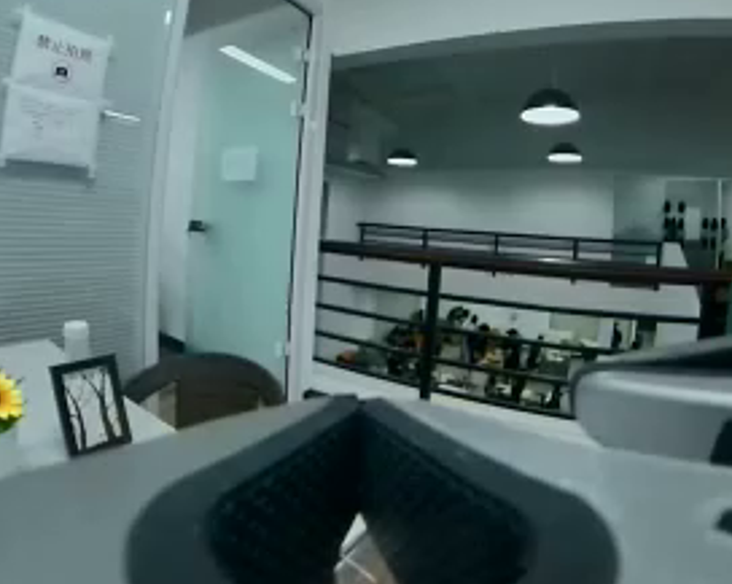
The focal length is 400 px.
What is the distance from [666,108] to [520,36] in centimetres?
367.7

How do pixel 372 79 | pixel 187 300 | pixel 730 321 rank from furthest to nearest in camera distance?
pixel 372 79 > pixel 187 300 > pixel 730 321

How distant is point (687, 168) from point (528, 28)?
4.783 m

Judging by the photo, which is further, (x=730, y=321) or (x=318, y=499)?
(x=730, y=321)

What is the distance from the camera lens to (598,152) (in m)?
4.981

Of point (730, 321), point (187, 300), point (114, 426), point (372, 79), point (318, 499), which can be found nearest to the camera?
point (318, 499)

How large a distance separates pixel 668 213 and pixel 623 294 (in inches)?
63.71

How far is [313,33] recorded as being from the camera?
2.000 meters

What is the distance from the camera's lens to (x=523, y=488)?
0.071 meters

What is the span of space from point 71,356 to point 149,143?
3.433ft

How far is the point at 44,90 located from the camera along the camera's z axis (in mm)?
935

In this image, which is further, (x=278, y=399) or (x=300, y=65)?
(x=300, y=65)

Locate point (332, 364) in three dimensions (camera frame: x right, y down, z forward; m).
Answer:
(-0.210, 0.461, 2.594)

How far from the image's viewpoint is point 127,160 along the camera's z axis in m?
1.275

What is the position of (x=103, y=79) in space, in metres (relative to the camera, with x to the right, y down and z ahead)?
(-0.898, -0.676, 1.092)

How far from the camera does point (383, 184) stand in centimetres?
662.1

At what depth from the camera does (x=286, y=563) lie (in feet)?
0.280

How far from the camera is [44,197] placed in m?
1.050

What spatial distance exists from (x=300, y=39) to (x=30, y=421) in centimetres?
224.2

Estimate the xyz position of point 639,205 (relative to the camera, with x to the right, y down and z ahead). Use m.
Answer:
(4.141, -1.130, 5.375)

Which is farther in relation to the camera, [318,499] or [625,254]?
[625,254]

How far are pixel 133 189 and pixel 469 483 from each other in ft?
5.155

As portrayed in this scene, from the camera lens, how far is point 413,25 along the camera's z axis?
74.45 inches
